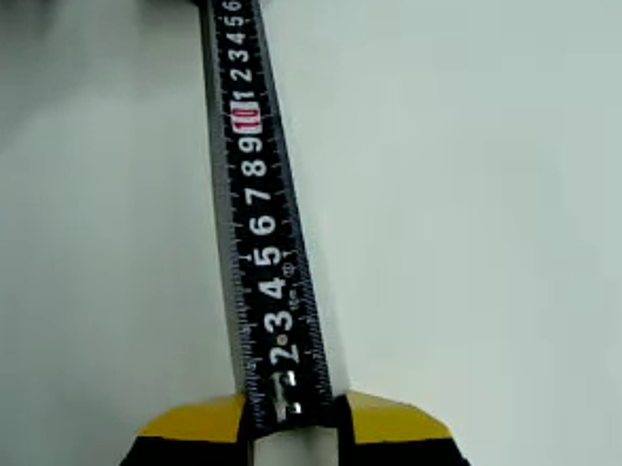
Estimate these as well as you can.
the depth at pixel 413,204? 153 millimetres
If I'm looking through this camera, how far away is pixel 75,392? 127 millimetres
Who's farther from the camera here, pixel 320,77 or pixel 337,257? pixel 320,77
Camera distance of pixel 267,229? 134 millimetres
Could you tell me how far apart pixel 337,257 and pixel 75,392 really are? 99 millimetres
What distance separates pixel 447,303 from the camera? 142 millimetres
